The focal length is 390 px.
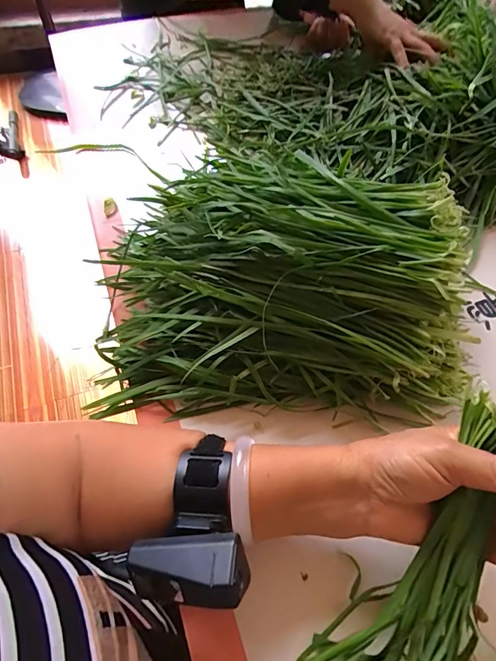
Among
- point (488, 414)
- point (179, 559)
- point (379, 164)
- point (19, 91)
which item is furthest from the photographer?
point (19, 91)

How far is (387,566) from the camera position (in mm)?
286

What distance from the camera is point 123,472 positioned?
25.6 cm

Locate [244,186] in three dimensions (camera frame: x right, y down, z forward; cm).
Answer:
(-0.3, -13.5, 36.7)

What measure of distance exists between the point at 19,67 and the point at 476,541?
2.581 metres

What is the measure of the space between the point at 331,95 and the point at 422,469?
513 millimetres

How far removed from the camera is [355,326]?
312 mm

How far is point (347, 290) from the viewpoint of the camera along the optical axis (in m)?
0.309

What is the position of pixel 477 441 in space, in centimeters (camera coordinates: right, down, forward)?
(14.6, 7.0, 24.9)

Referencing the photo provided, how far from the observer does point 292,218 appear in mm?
328

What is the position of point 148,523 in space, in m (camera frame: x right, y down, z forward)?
(-0.064, 0.124, 0.253)

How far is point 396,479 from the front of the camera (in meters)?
0.243

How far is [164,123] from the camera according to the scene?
56.8 centimetres

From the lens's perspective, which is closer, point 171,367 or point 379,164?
point 171,367

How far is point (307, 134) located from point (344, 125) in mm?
56

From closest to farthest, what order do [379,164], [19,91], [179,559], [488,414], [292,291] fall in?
[179,559]
[488,414]
[292,291]
[379,164]
[19,91]

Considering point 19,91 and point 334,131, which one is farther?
point 19,91

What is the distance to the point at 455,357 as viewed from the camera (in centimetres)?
32.5

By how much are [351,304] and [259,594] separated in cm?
22.4

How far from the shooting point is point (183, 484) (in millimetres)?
253

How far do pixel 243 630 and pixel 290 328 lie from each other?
21.8 centimetres

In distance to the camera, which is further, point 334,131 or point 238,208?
point 334,131
